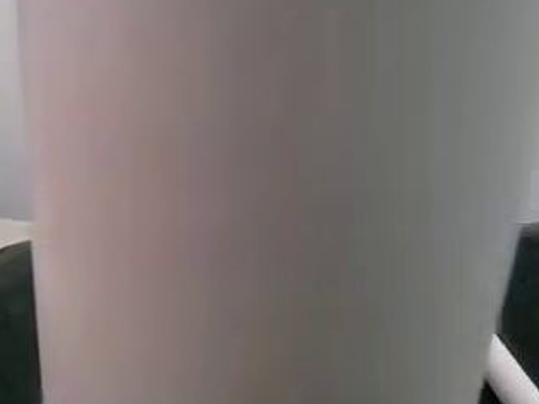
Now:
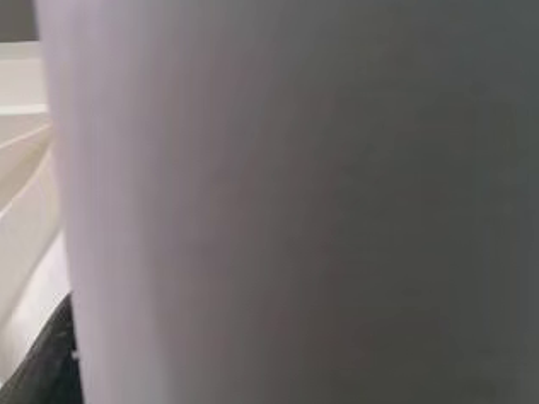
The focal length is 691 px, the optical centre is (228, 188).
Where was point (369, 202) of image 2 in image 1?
out of view
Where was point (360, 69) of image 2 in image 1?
out of view
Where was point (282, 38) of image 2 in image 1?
out of view
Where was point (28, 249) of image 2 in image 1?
out of view
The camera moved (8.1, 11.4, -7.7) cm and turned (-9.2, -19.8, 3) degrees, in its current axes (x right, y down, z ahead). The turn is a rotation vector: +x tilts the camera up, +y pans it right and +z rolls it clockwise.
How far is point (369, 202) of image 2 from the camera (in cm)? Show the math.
Same point in image 1: out of view, so can't triangulate
Depth ≈ 4.8 cm
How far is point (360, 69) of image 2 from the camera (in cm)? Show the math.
Same point in image 1: out of view, so can't triangulate
Depth ≈ 4.6 cm
